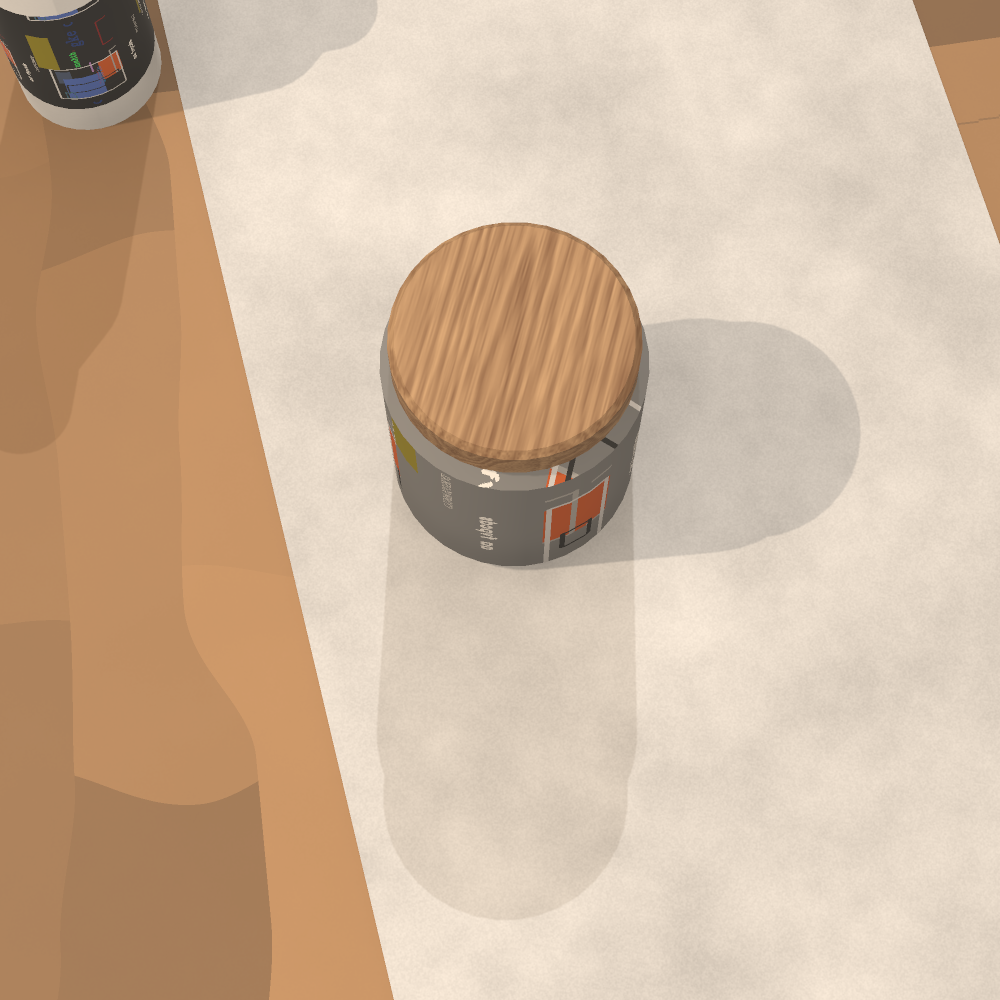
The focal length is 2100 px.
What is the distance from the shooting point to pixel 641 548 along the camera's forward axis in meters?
0.67

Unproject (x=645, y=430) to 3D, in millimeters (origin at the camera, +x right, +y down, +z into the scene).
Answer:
(47, -23, 685)

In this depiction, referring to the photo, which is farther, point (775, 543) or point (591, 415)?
point (775, 543)

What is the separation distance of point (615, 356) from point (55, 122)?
0.808ft

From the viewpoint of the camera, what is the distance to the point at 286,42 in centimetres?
72.8

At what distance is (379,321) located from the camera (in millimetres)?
697

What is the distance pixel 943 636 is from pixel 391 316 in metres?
0.21

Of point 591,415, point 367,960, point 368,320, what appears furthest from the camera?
point 368,320

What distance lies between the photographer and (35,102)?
0.71 m

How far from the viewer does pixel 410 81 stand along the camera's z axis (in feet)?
2.37

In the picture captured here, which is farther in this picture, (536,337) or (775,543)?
(775,543)

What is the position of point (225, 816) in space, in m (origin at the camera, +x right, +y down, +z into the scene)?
(-0.085, 0.098, 0.648)

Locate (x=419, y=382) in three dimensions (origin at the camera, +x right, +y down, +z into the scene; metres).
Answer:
(-0.022, -0.032, 0.578)

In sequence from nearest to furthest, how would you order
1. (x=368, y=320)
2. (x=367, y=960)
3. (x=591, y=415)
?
1. (x=591, y=415)
2. (x=367, y=960)
3. (x=368, y=320)

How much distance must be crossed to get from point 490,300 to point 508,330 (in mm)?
10

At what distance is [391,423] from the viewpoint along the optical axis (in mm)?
606

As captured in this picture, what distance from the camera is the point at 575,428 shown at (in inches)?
22.61

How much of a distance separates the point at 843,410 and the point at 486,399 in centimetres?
16.0

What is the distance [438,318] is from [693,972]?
213mm

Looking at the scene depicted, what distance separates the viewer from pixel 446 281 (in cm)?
58.7

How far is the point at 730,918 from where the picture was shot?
63.8 centimetres

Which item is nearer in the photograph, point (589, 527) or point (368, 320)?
point (589, 527)

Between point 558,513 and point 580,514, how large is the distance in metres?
0.01
